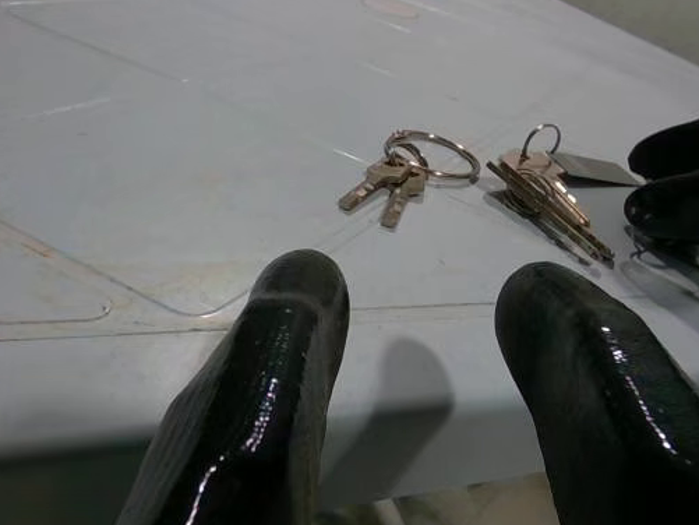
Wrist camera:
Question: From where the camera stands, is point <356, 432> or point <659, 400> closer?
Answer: Point <659, 400>.

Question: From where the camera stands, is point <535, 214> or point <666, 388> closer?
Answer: Point <666, 388>.

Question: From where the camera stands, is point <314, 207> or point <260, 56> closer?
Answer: Point <314, 207>.

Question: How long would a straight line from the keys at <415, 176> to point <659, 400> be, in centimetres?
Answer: 17 centimetres.

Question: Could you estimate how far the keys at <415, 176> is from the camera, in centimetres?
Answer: 22 centimetres.

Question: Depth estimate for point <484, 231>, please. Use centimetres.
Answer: 20 centimetres.

